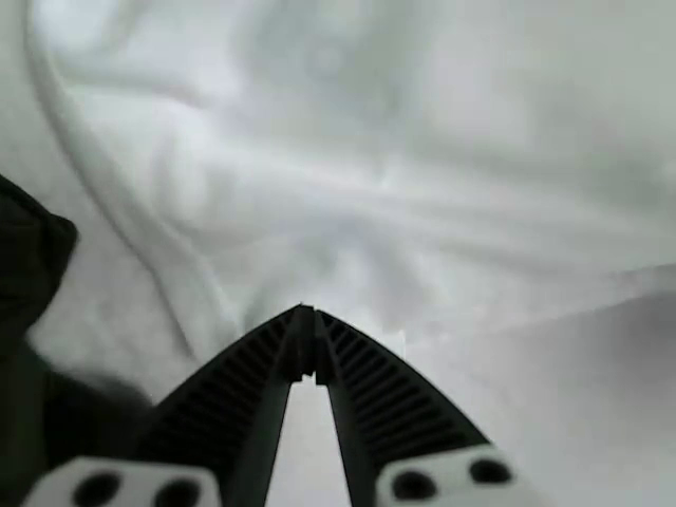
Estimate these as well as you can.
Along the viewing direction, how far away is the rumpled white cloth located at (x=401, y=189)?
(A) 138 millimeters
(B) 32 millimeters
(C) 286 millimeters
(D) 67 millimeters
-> A
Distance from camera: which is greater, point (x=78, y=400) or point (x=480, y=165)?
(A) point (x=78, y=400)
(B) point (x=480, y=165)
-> A
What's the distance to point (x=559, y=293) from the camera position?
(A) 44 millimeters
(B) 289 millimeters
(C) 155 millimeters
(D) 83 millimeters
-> C
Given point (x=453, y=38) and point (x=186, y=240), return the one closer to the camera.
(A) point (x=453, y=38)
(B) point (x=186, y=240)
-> A
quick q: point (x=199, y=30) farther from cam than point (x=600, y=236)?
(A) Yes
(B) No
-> B
